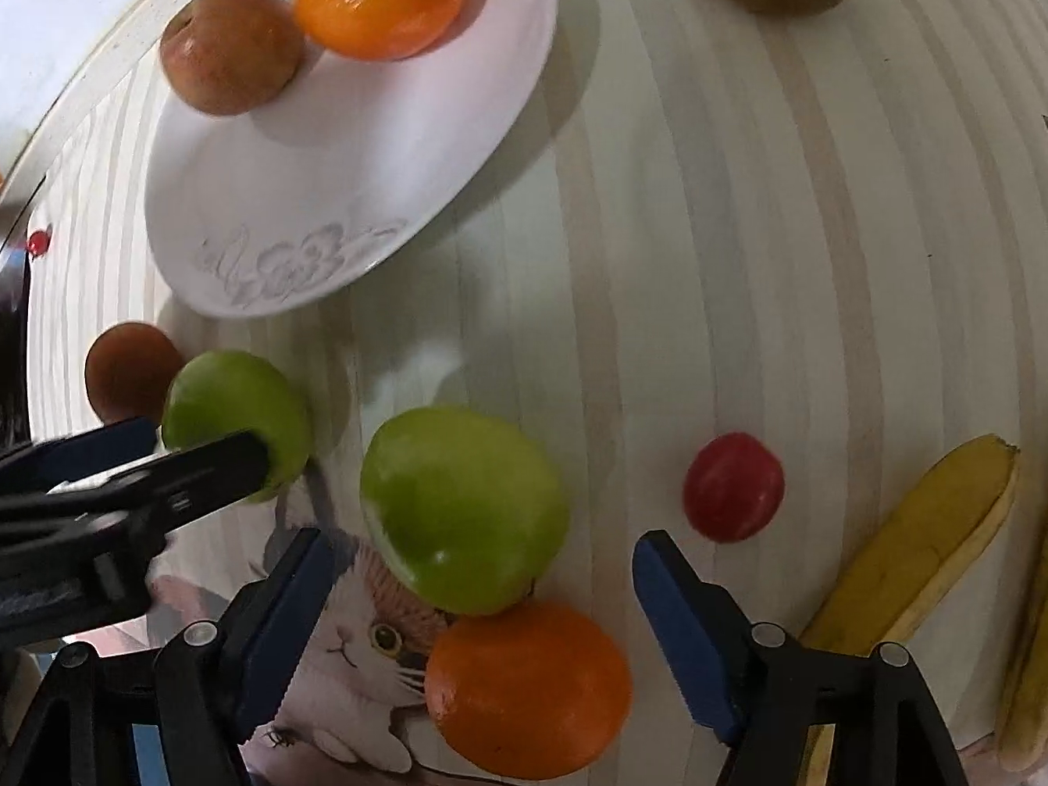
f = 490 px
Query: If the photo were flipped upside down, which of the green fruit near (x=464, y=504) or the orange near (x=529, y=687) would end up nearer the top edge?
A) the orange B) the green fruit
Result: A) the orange
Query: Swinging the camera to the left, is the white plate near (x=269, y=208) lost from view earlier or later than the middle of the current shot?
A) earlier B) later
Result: B) later
